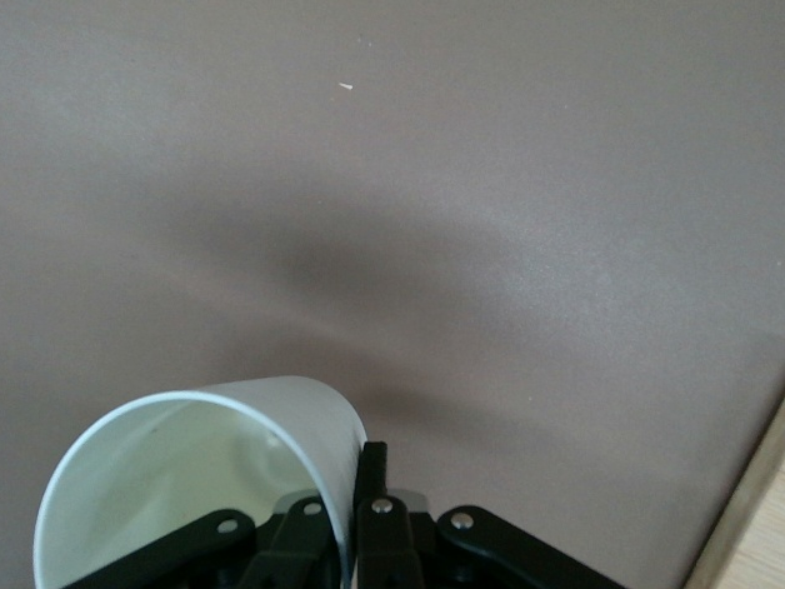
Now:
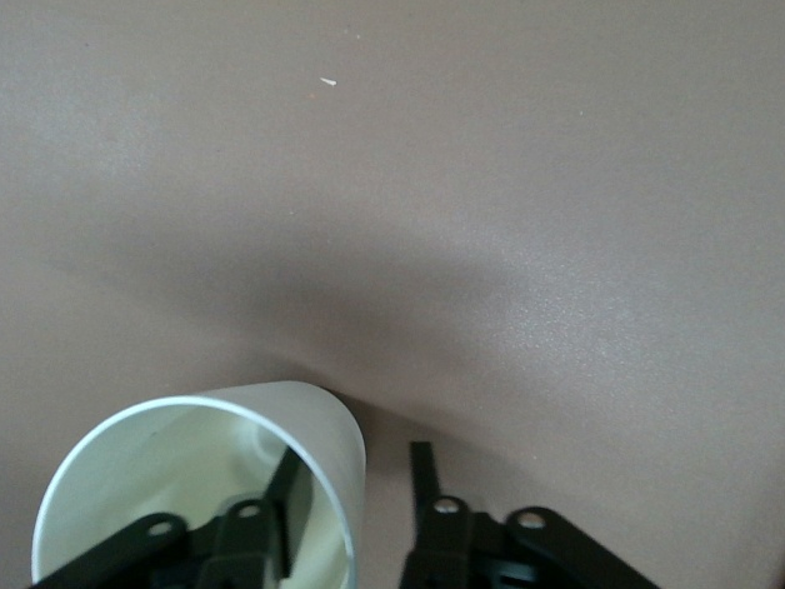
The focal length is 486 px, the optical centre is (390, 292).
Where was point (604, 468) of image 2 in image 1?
[587, 405]
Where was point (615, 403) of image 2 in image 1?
[596, 352]
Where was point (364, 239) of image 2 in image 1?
[382, 222]
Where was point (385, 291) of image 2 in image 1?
[402, 266]
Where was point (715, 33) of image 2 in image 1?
[681, 30]
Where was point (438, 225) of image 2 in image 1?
[444, 208]
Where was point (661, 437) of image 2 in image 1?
[634, 378]
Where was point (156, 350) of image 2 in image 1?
[212, 322]
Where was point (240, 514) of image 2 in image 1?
on the gripper
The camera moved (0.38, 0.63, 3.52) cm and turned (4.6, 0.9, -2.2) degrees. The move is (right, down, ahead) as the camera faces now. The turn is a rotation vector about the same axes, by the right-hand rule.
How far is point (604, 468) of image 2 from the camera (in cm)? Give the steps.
Match in image 1: (587, 405)
Lens distortion: small
Without the rotation = (587, 405) rotated by (-4.6, -0.9, 2.2) degrees = (577, 454)
Shift in x = 577 − 604 = -27 px
Pixels from centre = 577 − 390 = 187 px
Depth = (focal length × move right − pixels from centre × move ahead) ÷ shift = (486 × 0.38 − 187 × 3.52) ÷ (-27) = (184.68 − 658.24) ÷ (-27) = -473.56 ÷ (-27) = 17.5 cm
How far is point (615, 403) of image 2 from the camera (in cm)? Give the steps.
Match in image 1: (596, 352)
Lens distortion: small
Without the rotation = (596, 352) rotated by (-4.6, -0.9, 2.2) degrees = (587, 399)
Shift in x = 587 − 615 = -28 px
Pixels from centre = 587 − 390 = 197 px
Depth = (focal length × move right − pixels from centre × move ahead) ÷ shift = (486 × 0.38 − 197 × 3.52) ÷ (-28) = (184.68 − 693.44) ÷ (-28) = -508.76 ÷ (-28) = 18.2 cm
